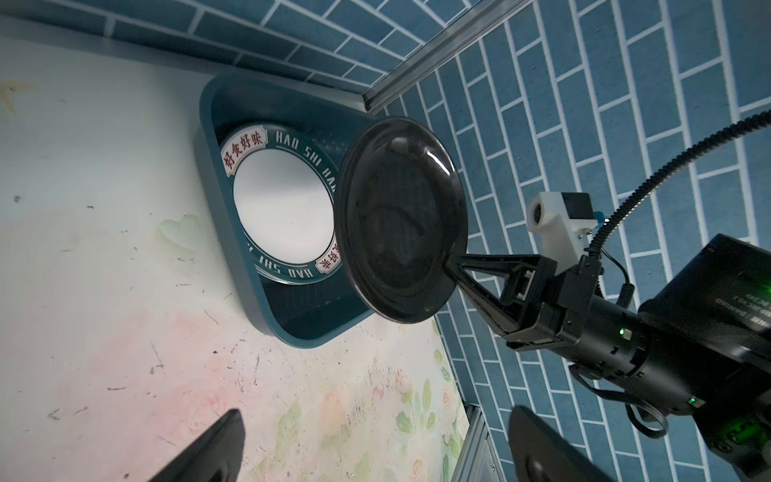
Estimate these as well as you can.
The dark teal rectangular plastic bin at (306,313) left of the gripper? yes
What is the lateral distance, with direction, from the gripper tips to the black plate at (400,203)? That's 1.8 cm right.
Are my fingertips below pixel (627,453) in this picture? No.
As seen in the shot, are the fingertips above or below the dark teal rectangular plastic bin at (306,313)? The fingertips appear below the dark teal rectangular plastic bin at (306,313) in the shot.
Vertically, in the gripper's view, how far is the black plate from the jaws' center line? Nudge it 2.9 cm up.
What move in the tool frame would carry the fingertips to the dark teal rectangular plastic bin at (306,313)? Move the gripper 8.6 cm left, 11.9 cm down and 20.6 cm forward.
